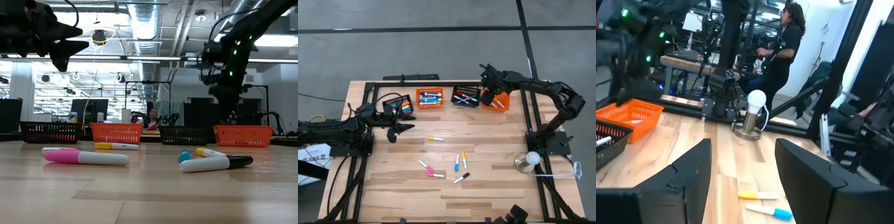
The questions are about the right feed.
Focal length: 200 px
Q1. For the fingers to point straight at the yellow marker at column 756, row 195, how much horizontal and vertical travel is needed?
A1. Right by 1.9 inches and down by 9.3 inches

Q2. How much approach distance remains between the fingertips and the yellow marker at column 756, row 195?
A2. 8.9 inches

